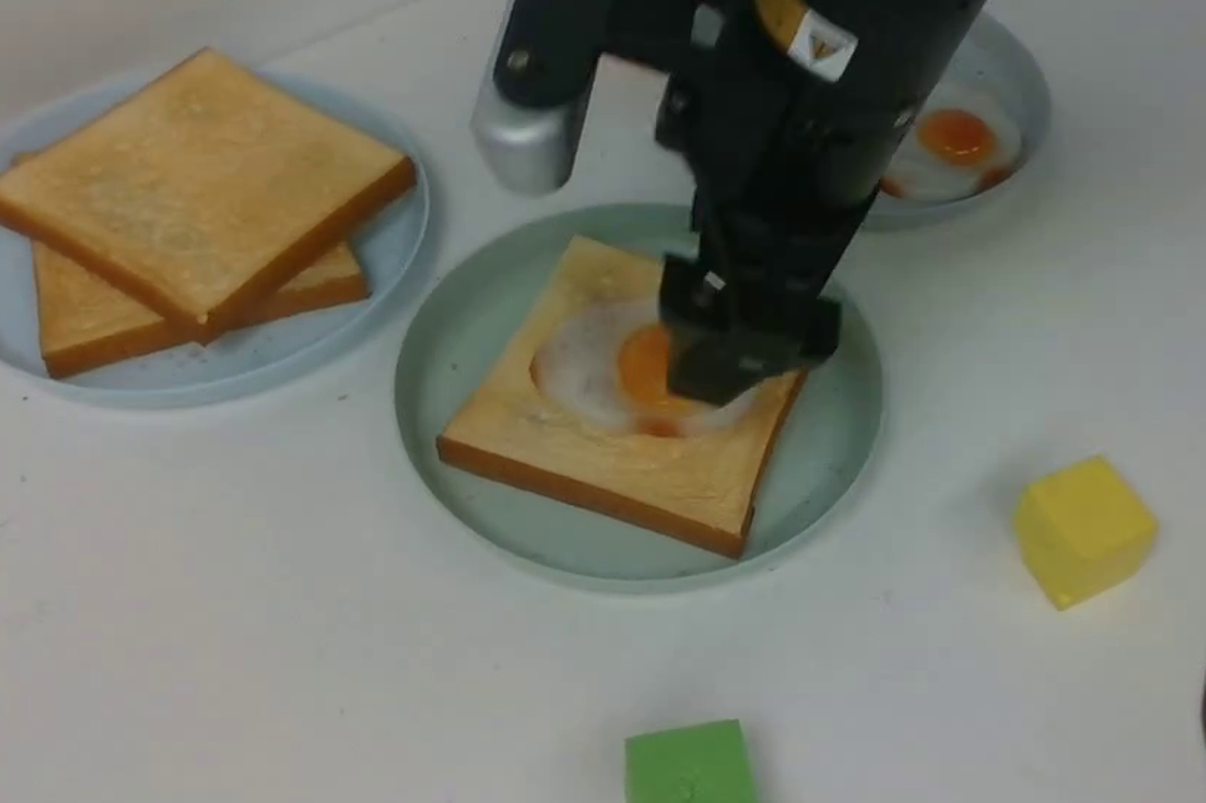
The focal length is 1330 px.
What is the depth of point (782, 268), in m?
0.390
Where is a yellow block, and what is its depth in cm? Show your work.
Pixel: (1084, 519)
Edges: (1023, 559), (1139, 501)
Size in the image = √((1139 − 1023)² + (559 − 501)²) = 130 px
Real size ≈ 4.6 cm
Distance from the camera = focal length × real size ÷ size in the image = 1330 × 4.6 ÷ 130 = 47.1 cm
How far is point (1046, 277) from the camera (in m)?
0.595
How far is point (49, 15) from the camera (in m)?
0.561
